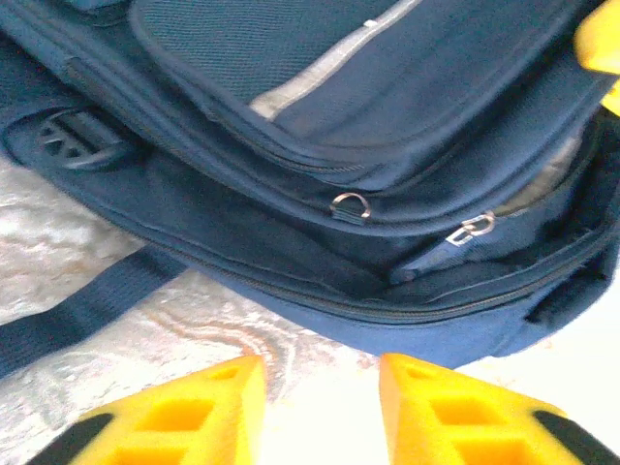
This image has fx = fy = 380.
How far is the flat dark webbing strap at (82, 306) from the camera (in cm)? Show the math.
Physical size ≈ 2.4 cm
Edge pixels: (75, 292), (97, 331)
Size in the image = √((97 − 75)² + (331 − 292)²) = 45 px
Distance from the camera = focal length × physical size / size in the image = 380 × 2.4 / 45 = 20.3 cm
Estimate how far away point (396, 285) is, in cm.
16.7
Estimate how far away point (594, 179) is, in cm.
18.4
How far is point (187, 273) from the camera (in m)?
0.21
